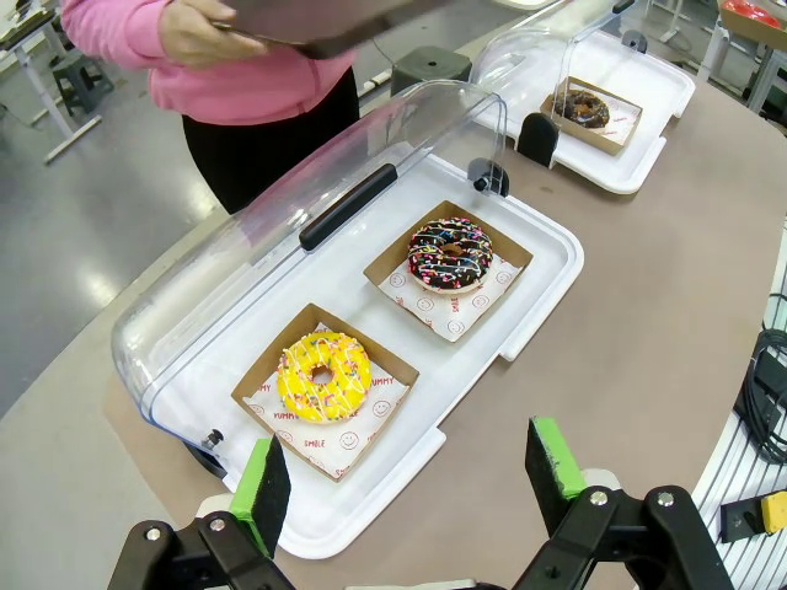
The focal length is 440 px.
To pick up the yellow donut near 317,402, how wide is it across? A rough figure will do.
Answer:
9 cm
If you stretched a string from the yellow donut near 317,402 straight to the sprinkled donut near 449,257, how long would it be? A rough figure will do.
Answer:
20 cm
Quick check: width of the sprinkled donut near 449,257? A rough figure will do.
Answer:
9 cm
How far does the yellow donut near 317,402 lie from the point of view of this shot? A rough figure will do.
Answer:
41 cm
